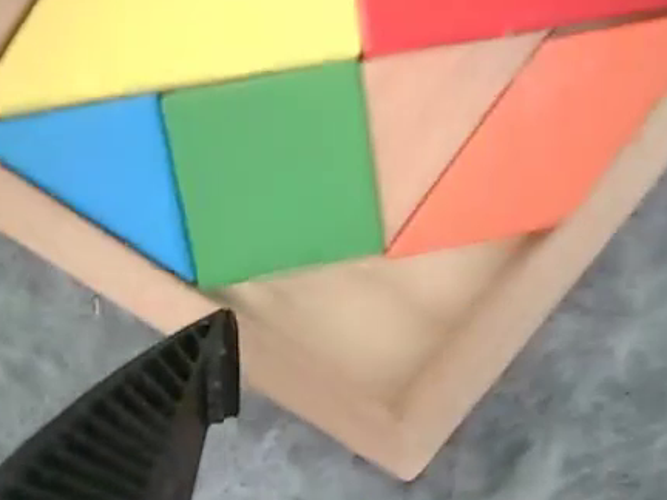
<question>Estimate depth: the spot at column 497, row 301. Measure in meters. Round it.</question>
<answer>around 0.14 m</answer>
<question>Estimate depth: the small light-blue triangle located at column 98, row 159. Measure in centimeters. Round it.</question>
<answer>around 12 cm</answer>
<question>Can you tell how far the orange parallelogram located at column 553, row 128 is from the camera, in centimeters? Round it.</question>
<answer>around 13 cm</answer>
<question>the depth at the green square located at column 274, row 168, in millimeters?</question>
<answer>around 126 mm</answer>
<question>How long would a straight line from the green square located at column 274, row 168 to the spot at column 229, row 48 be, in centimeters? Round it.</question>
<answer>around 2 cm</answer>
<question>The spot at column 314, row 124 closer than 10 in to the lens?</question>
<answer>yes</answer>
